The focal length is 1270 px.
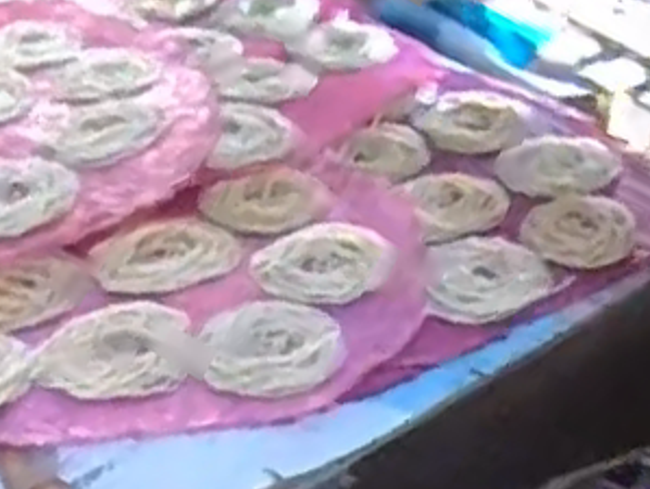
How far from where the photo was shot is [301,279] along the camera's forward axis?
728 mm

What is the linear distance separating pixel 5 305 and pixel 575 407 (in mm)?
327

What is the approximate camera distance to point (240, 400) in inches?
26.13

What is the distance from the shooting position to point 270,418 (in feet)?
2.128

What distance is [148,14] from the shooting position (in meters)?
1.010

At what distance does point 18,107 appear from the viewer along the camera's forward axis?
90.1cm

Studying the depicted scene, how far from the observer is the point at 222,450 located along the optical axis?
63.0cm

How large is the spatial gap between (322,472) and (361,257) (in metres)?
0.167

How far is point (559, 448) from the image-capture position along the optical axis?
755 millimetres

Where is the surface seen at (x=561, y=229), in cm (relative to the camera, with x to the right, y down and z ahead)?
(14.6, -1.0, 78.1)

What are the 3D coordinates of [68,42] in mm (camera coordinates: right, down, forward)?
(-179, -141, 957)

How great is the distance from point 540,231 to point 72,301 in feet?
0.909

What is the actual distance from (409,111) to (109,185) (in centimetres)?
22.0

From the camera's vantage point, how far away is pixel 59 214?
790 mm

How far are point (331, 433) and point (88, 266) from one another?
0.638 feet

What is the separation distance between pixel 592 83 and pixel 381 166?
480 mm

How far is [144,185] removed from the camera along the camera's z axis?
0.820m

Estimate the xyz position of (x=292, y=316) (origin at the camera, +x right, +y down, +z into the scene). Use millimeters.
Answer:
(-18, 40, 705)
